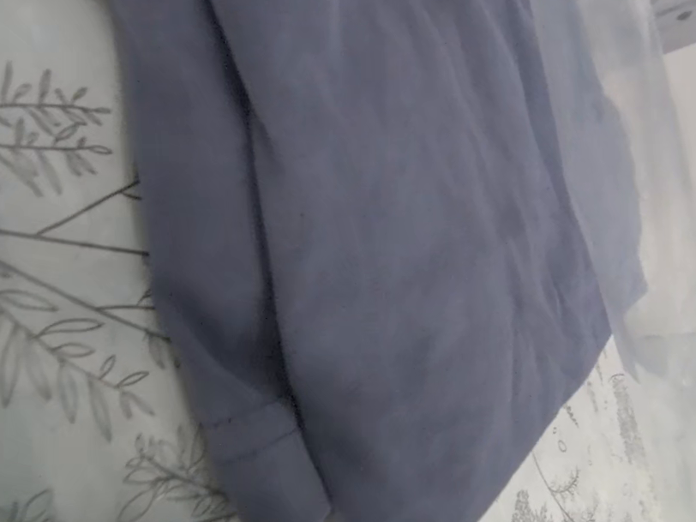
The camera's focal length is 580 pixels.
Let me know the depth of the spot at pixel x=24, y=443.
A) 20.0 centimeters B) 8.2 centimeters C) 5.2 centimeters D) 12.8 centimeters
B
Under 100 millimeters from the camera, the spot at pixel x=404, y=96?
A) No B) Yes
A
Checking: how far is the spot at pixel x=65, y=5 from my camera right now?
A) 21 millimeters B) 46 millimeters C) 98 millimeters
C
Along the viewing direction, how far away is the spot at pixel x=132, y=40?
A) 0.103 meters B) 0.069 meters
A
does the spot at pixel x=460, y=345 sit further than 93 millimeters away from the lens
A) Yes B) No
A
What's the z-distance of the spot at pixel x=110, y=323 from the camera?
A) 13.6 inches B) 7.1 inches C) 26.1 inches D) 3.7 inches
D
